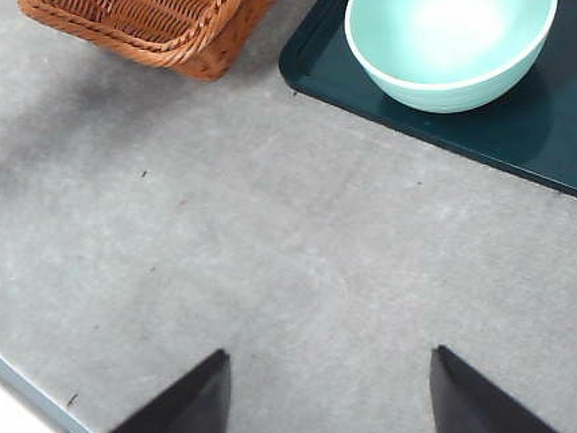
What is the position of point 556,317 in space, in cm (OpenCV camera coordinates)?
(14.0, 5.3, 31.0)

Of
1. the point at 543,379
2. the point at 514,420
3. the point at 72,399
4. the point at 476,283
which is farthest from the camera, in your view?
the point at 72,399

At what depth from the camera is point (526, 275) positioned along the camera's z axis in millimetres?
324

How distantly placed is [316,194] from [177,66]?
0.140m

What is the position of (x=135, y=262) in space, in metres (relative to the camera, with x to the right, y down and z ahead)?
(-0.102, 0.031, 0.414)

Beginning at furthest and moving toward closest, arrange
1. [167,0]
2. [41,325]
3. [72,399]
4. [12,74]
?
[12,74] → [167,0] → [41,325] → [72,399]

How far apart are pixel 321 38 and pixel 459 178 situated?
15.7cm

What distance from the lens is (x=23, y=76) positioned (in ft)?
1.773

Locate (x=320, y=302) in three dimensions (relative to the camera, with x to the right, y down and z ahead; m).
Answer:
(0.019, 0.051, 0.357)

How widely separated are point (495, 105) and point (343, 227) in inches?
4.81

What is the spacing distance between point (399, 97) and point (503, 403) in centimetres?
28.2

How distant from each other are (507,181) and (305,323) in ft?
0.478

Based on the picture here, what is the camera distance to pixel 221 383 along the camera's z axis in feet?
0.369

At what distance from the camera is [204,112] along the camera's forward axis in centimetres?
45.5

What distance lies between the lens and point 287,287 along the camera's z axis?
0.368 m

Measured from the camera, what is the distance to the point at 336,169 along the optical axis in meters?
0.396

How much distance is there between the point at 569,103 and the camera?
358 mm

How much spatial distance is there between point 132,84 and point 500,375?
35.1 cm

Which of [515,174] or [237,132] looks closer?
[515,174]

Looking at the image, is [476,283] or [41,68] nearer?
[476,283]

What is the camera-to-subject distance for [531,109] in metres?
0.365

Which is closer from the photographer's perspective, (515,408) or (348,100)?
(515,408)

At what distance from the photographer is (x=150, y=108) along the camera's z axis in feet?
1.557
